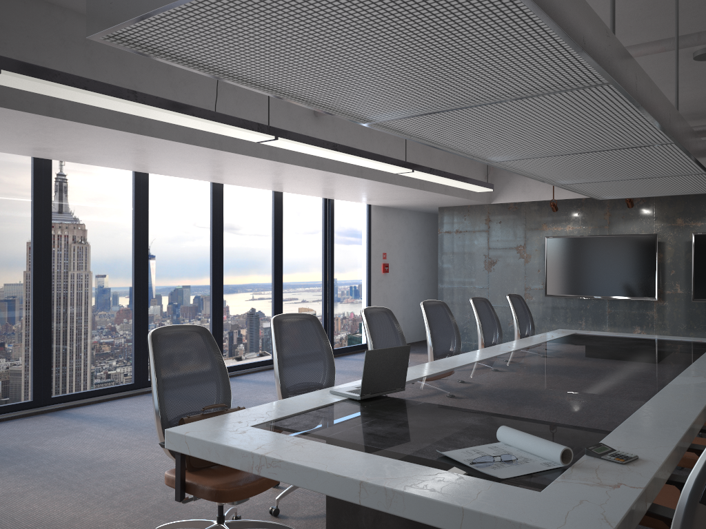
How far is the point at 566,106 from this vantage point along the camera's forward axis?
10.3 ft

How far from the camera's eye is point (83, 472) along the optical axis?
14.5ft

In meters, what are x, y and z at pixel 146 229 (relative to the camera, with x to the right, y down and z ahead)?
(-2.43, -0.42, 7.18)

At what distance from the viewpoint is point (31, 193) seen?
6135 millimetres

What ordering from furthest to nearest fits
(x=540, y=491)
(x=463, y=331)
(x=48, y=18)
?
(x=463, y=331)
(x=48, y=18)
(x=540, y=491)

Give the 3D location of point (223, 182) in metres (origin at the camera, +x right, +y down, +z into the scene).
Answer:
(-1.64, -1.04, 7.76)

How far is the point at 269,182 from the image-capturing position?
25.2 feet

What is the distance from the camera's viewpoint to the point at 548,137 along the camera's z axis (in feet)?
12.8

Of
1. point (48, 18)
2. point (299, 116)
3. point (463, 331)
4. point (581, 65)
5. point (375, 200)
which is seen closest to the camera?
point (581, 65)

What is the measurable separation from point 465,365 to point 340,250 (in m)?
5.70

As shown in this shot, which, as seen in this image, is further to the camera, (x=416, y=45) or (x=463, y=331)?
(x=463, y=331)

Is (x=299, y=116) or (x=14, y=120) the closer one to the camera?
(x=14, y=120)

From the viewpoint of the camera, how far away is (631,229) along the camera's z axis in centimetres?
901

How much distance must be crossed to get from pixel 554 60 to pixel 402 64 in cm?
61

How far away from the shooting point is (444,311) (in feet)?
19.0

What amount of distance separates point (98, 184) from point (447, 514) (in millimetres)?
5948

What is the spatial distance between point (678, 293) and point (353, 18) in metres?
8.14

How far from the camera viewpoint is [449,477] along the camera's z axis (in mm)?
2143

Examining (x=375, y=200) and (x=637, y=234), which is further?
(x=375, y=200)

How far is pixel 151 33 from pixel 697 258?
8.30 meters

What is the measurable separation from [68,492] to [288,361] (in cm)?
168

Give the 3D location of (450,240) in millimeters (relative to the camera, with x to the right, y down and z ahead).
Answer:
(1720, -419, 10778)

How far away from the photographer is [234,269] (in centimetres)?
831
